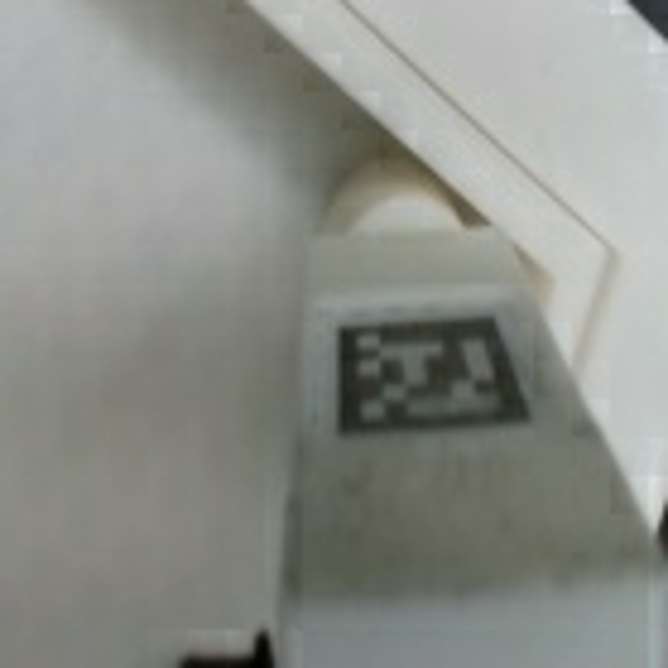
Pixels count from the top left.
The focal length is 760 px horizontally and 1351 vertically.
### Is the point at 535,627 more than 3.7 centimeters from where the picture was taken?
yes

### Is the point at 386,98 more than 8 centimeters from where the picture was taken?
yes

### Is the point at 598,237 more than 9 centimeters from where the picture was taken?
yes

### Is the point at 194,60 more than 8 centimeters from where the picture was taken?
yes

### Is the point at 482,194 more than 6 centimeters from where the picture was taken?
yes

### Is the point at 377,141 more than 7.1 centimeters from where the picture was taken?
yes

